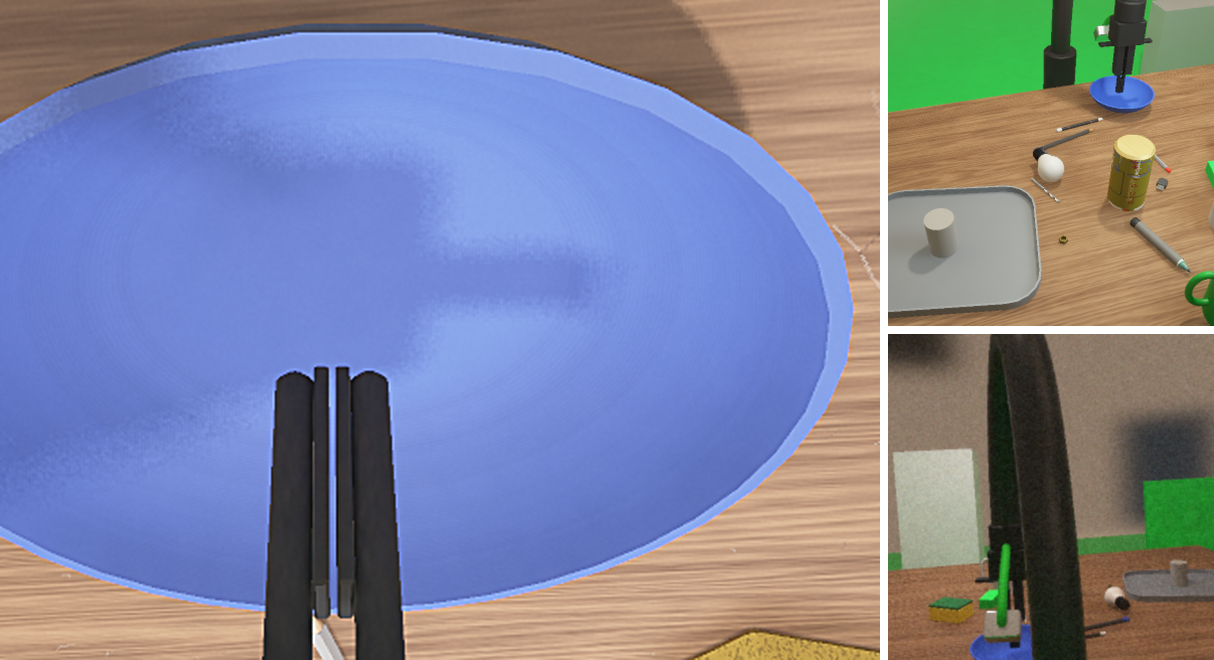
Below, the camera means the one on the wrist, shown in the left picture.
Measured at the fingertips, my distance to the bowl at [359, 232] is 2.7 cm.
